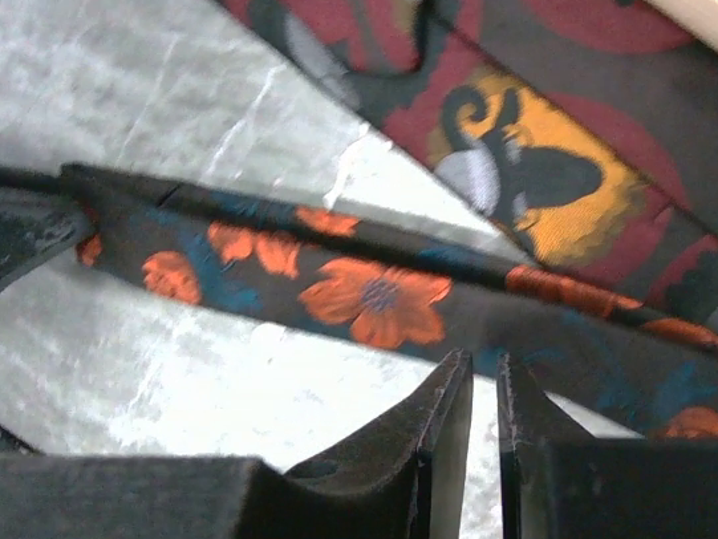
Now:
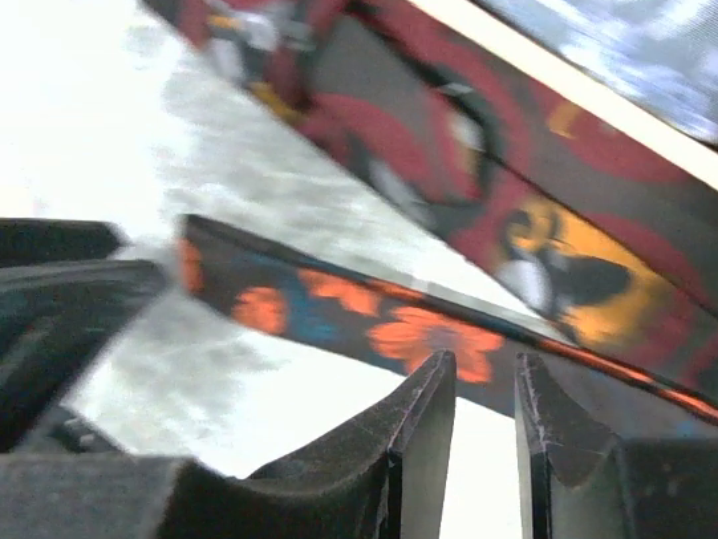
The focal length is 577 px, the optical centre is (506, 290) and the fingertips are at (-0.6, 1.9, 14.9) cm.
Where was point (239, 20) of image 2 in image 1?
out of view
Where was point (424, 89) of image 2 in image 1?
out of view
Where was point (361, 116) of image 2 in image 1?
out of view
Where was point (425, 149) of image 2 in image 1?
[351, 1]
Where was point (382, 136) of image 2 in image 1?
out of view
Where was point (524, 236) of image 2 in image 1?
[473, 121]
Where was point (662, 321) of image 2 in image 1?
[632, 227]
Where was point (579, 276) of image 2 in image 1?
[536, 172]
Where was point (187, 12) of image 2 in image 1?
out of view
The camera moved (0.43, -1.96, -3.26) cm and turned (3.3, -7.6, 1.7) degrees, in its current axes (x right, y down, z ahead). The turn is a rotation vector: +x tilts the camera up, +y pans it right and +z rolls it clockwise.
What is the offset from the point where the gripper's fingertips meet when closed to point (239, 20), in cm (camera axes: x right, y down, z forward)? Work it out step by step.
Same point in image 1: out of view, so can't triangulate
Depth ≈ 19.6 cm
Right of the camera ≈ -9.2 cm
Down from the camera ≈ -9.3 cm
From the fingertips = (right, down, depth) - fingertips = (-9.2, -9.3, 19.6) - (-0.6, 1.9, 14.9) = (-8.6, -11.2, 4.7) cm
If I closed now, would that point be between the fingertips? no
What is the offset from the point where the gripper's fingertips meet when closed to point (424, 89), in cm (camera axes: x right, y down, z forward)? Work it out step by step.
Same point in image 1: out of view, so can't triangulate
Depth ≈ 18.3 cm
Right of the camera = (x - centre x) × depth / focal length = (424 - 506) × 18.3 / 577 = -2.6 cm
Down from the camera = (y - centre y) × depth / focal length = (89 - 290) × 18.3 / 577 = -6.4 cm
From the fingertips = (right, down, depth) - fingertips = (-2.6, -6.4, 18.3) - (-0.6, 1.9, 14.9) = (-2.0, -8.3, 3.4) cm
If I closed now, would that point be between the fingertips? no
